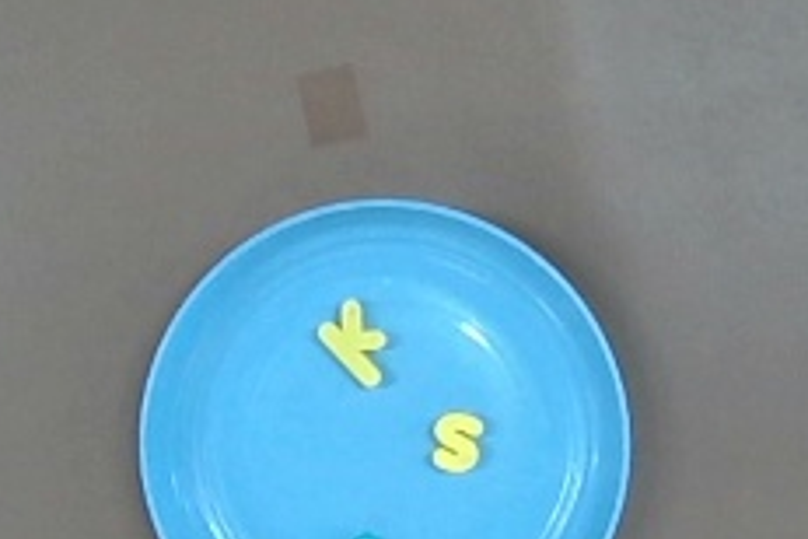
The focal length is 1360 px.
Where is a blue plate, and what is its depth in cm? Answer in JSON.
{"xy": [386, 425], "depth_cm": 56.3}
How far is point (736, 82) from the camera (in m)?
0.551
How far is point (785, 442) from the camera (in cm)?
56.5
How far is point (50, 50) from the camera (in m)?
0.557
